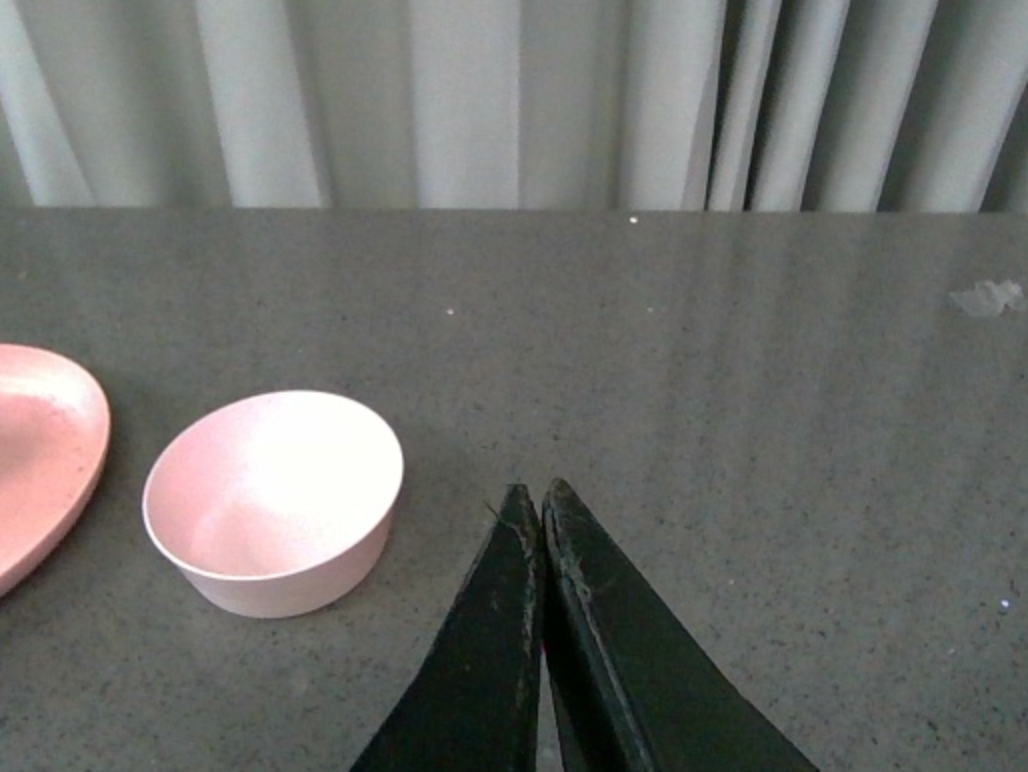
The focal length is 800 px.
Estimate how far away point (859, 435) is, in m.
0.466
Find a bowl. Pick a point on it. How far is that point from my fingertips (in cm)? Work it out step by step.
Where the fingertips would meet: at (537, 504), depth ~ 10.0 cm
Bowl: at (267, 505), depth ~ 41.8 cm
Ahead = object depth - fingertip depth = 41.8 - 10.0 = 31.8 cm
Right of the fingertips ~ -11.7 cm
Down from the fingertips ~ 7.2 cm
Total distance = sqrt(ahead**2 + right**2 + down**2) = sqrt(31.8**2 + (-11.7)**2 + 7.2**2) = 34.6 cm
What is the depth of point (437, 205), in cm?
71.7
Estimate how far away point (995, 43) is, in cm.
61.1
